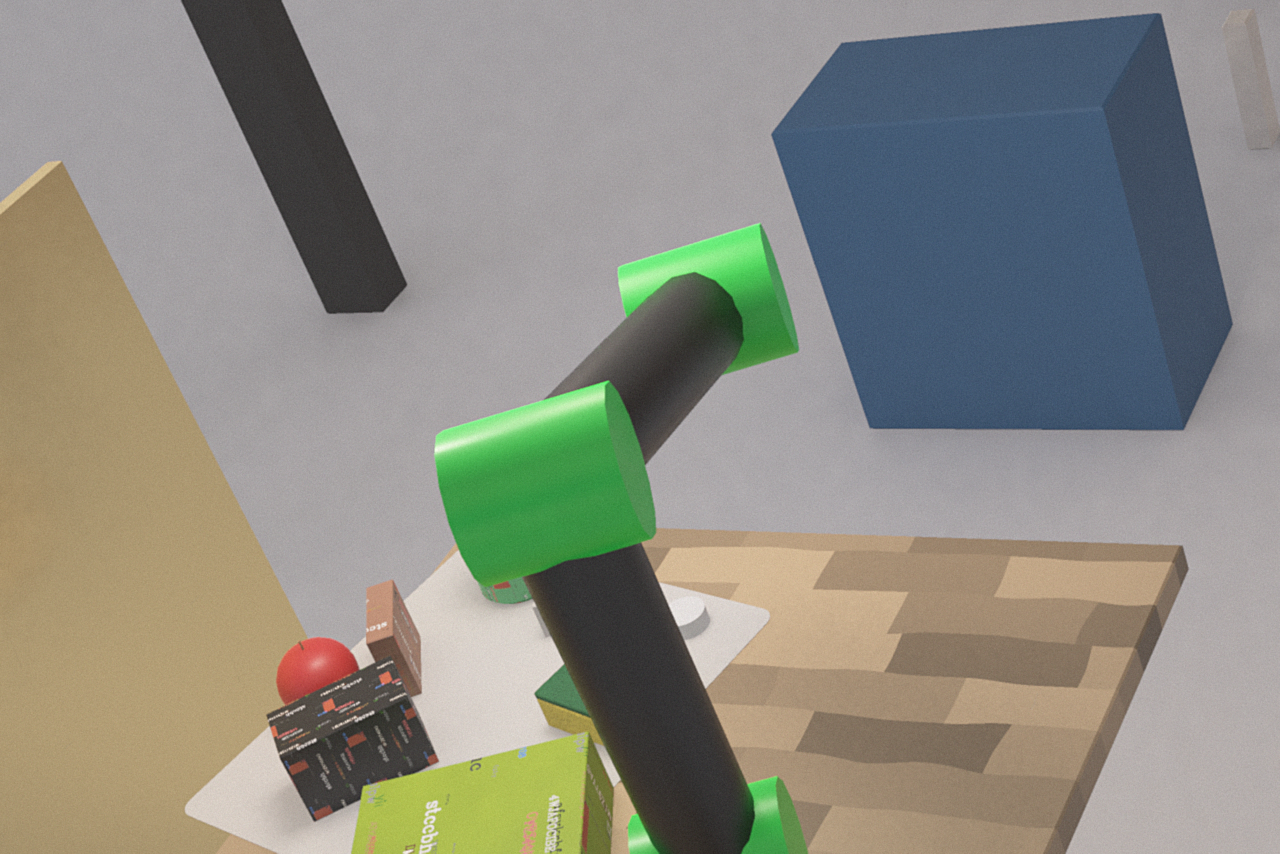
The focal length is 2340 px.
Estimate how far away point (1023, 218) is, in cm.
321.3
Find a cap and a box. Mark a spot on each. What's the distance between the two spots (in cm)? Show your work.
Cap: pixel (690, 616), depth ≈ 205.3 cm
Box: pixel (351, 737), depth ≈ 198.9 cm
Difference in the image plane ≈ 30.6 cm
Depth difference = 205.3 - 198.9 = 6.4 cm
Straight-line distance = sqrt(difference in the image plane^2 + depth difference^2) = sqrt(30.6^2 + 6.4^2) = 31.3 cm
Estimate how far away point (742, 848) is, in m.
1.588
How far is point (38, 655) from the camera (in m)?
2.273
